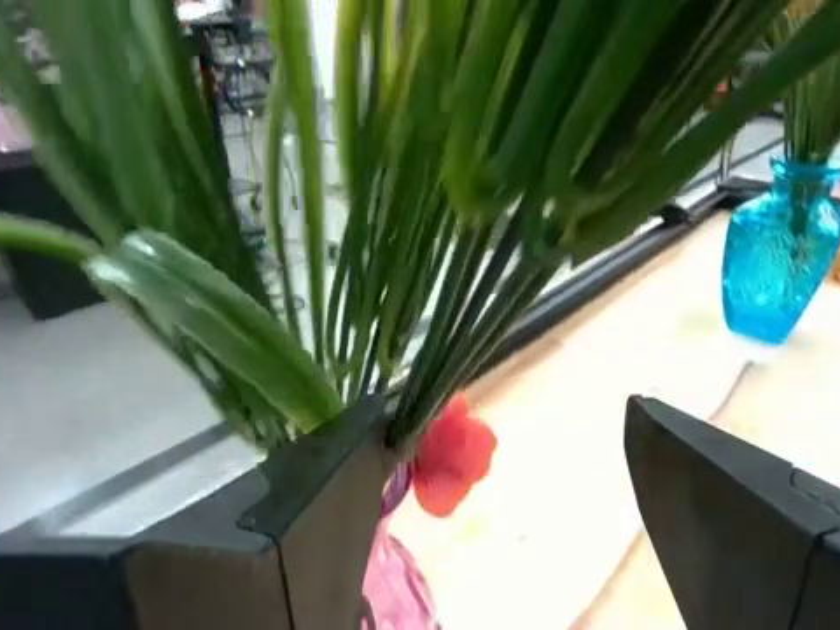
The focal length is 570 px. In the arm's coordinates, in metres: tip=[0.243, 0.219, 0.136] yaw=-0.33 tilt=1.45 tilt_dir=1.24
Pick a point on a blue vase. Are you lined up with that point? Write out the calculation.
Blue vase: at (788, 228)
Going straight down, the gripper lands at: (509, 418)
Offset right in the image ≈ 0.212 m
Offset up in the image ≈ 0.277 m
Image right, in the arm's axes = (cos(yaw), sin(yaw)) = (cos(-0.33), sin(-0.33)) = (0.946, -0.324)
Image up, in the arm's axes = (-sin(yaw), cos(yaw)) = (0.324, 0.946)
Move = offset right * image right + offset up * image up = 0.212 * (0.946, -0.324) + 0.277 * (0.324, 0.946) = (0.290, 0.193) m
Target = tip + move = (0.243, 0.219) + (0.290, 0.193) = (0.533, 0.412) m
Distance to move = sqrt(0.290^2 + 0.193^2) = 0.348 m
Lined up (within 0.02 m)? 0.348 >= 0.02, so no
